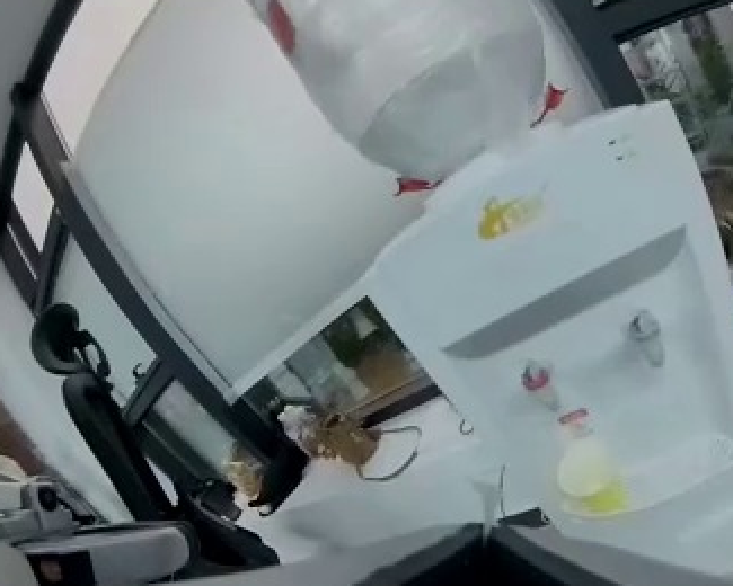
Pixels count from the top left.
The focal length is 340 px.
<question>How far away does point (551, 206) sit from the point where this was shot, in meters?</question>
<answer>Around 0.236 meters.</answer>
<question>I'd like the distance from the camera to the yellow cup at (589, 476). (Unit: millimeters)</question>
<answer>Around 291 millimeters.</answer>
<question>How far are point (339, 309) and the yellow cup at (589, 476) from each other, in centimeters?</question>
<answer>Around 91.7 centimeters.</answer>
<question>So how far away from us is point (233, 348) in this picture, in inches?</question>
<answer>Around 54.8 inches.</answer>
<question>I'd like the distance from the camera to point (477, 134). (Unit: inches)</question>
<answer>Around 11.8 inches.</answer>
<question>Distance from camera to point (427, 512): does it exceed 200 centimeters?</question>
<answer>No.</answer>
